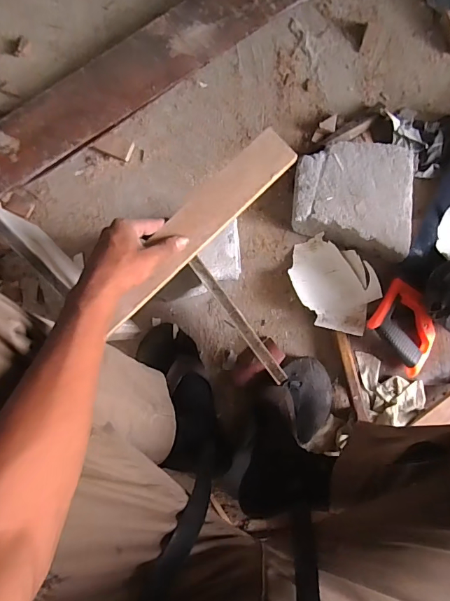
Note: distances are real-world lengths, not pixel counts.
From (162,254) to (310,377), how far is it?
360 mm

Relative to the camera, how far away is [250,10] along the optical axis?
744mm

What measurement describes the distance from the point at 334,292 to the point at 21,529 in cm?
58.1

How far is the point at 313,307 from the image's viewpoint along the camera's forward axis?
0.68 metres

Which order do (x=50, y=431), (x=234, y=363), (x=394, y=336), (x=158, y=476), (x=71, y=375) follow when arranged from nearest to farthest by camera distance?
(x=50, y=431), (x=71, y=375), (x=158, y=476), (x=394, y=336), (x=234, y=363)

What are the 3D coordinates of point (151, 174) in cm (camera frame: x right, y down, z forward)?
(-13.4, -23.1, 77.0)

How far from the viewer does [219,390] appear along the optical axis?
0.73 meters

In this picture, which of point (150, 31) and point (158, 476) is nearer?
point (158, 476)

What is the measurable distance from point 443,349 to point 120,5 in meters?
0.88

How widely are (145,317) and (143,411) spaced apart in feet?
0.83

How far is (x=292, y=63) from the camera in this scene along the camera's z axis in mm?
774

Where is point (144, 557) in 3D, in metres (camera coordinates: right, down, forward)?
(-0.075, 0.241, 0.376)

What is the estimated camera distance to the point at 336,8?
2.539 feet

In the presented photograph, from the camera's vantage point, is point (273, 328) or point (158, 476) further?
point (273, 328)

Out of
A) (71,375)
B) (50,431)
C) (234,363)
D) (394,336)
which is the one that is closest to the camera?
(50,431)

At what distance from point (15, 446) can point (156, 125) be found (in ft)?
2.13

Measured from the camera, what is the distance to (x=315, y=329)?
0.71 metres

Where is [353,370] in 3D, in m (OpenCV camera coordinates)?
(0.226, 0.124, 0.685)

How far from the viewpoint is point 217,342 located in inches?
28.92

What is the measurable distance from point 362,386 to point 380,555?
0.32 m

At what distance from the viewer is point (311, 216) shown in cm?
68.2

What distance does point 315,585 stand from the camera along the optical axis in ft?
1.21

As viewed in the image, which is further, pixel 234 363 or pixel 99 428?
pixel 234 363
